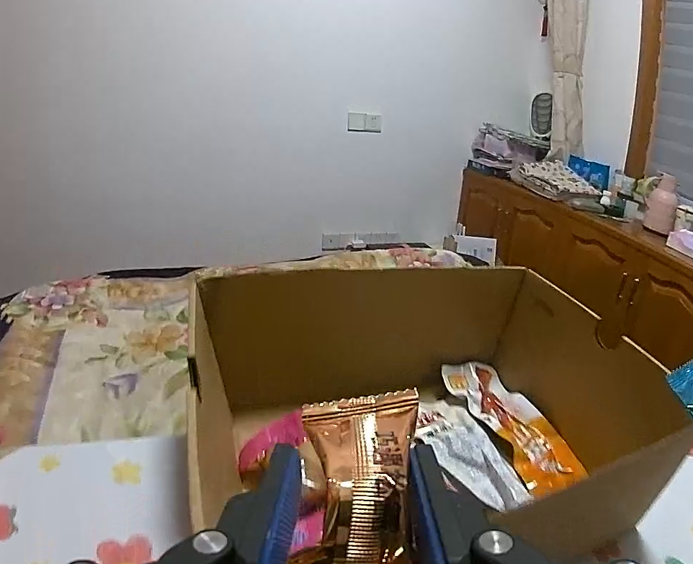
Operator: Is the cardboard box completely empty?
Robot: No, there are several packets inside it.
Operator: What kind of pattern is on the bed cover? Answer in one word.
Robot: Floral
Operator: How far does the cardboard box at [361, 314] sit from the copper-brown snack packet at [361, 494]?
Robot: Approx. 0.256 meters
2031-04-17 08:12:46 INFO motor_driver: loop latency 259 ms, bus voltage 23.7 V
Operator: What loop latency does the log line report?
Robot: The log line reports a loop latency of 259 ms.
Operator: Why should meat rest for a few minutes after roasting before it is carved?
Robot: Resting helps the meat hold on to its juices, so less runs out when it is cut.
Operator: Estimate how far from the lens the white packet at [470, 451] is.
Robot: Approx. 0.320 meters
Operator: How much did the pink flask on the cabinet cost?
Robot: I can't tell its price from the photo.
